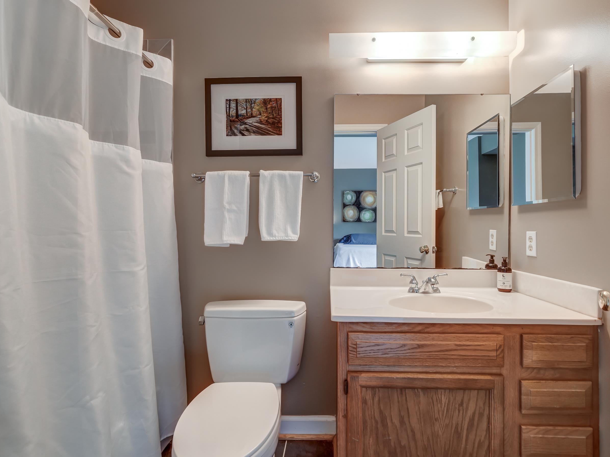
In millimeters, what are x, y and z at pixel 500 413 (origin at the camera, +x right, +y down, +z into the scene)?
(617, 587, 1056)

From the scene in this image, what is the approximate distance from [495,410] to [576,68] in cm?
118

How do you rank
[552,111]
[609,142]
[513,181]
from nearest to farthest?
1. [609,142]
2. [552,111]
3. [513,181]

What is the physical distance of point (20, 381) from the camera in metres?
0.84

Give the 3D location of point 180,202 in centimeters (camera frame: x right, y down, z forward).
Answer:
(-60, -13, 165)

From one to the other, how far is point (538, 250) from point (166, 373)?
166 centimetres

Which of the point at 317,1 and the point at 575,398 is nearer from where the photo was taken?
the point at 575,398

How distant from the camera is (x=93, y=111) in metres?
1.16

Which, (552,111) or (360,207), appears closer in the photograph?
(552,111)

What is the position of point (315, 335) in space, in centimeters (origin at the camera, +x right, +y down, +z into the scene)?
(5, 52, 164)

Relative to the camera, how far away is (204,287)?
165cm

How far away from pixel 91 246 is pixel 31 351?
0.31 metres

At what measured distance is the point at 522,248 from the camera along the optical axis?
1.46 metres

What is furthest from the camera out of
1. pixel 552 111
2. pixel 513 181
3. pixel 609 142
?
pixel 513 181

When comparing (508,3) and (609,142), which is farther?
(508,3)

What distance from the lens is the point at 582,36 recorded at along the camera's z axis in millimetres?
1120

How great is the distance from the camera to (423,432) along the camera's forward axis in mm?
1075

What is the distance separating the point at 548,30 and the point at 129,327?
6.32 ft

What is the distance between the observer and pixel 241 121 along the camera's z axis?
1.62 metres

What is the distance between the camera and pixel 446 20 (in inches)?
62.0

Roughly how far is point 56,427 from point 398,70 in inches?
72.7

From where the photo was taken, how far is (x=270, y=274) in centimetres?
164

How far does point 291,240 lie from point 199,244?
1.52 feet
